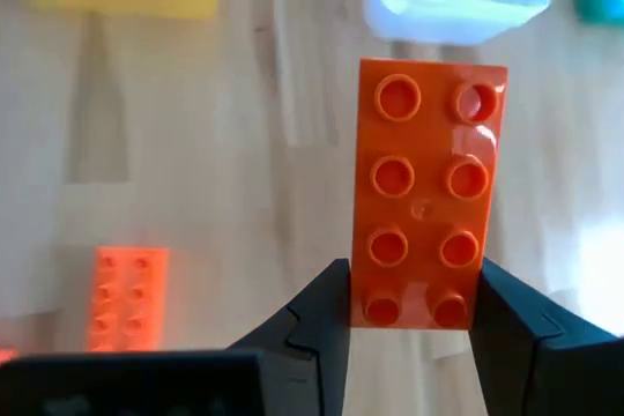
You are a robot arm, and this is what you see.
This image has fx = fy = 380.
**Check whether the orange block located at column 429, row 103 measures more than 2 inches from side to side. (yes/no)**
no

**How far from the camera would you say the orange block located at column 429, row 103 is? Round it.**
roughly 3 inches

